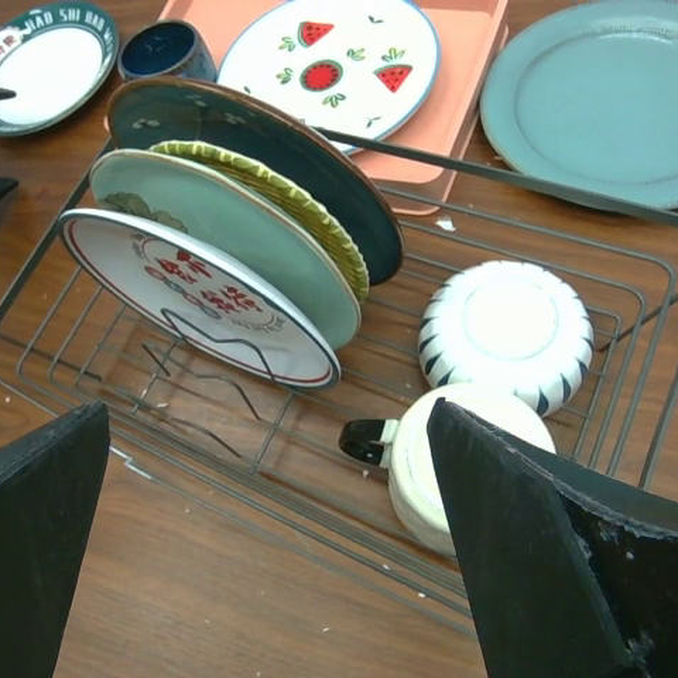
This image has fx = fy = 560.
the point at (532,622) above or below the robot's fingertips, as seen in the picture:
below
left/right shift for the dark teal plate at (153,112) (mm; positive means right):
-72
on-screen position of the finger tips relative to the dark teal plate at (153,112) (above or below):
below
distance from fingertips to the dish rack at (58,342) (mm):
404
